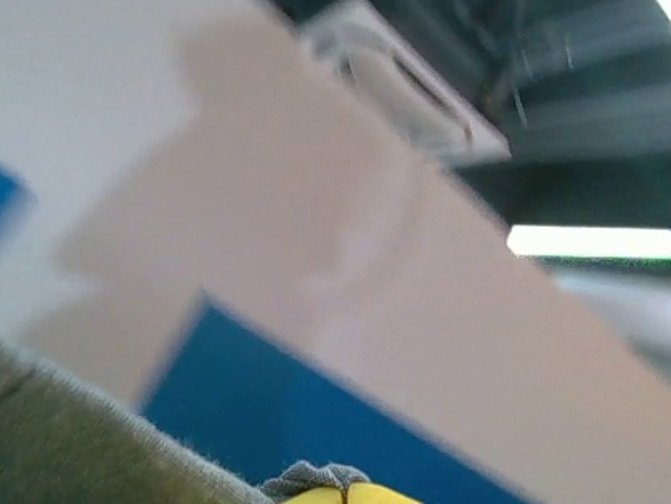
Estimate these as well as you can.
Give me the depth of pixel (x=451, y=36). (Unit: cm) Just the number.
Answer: 260.5
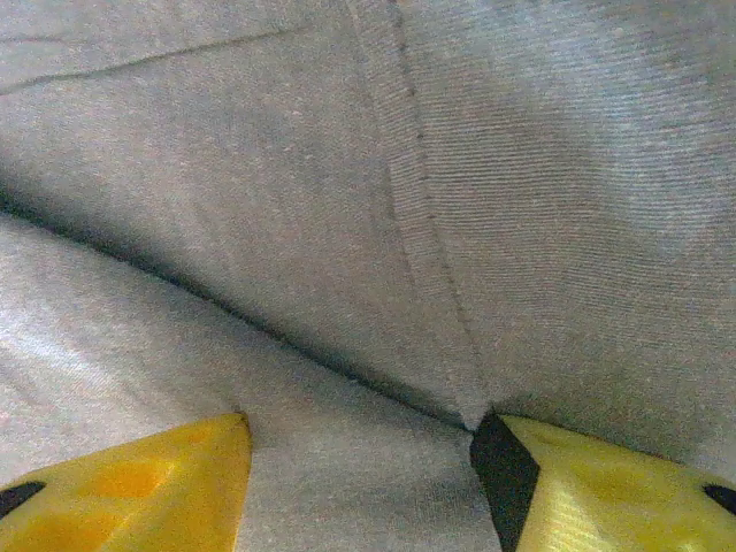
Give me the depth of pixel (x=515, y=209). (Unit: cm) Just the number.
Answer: 7.1
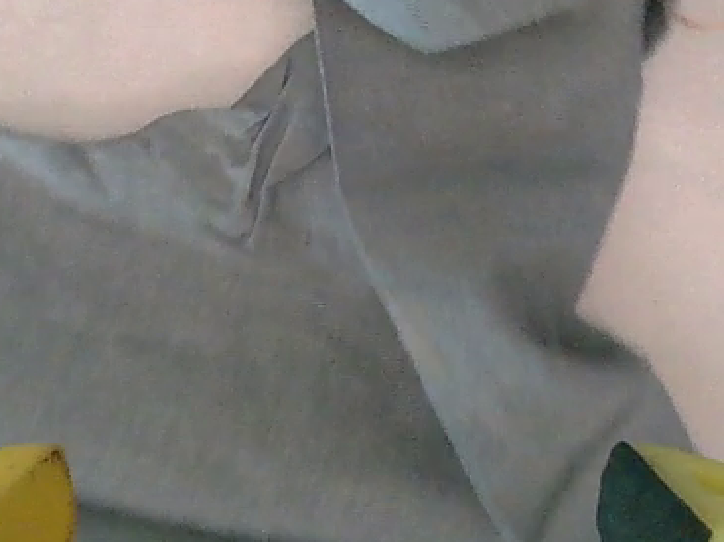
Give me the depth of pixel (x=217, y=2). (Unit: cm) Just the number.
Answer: 18.8
